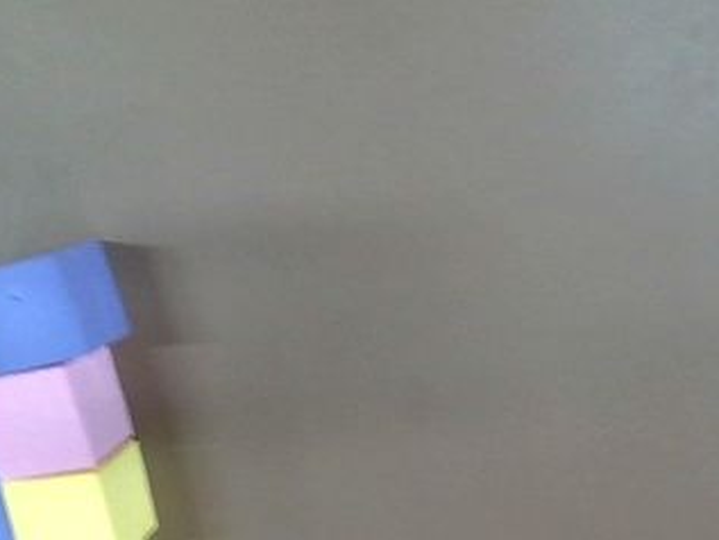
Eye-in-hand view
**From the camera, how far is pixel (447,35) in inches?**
20.5

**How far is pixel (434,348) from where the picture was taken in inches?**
21.7

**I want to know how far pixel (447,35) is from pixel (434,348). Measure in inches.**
7.3

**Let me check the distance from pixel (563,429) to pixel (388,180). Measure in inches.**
7.5

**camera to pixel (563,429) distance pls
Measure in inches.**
21.5

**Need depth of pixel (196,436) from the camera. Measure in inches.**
23.1

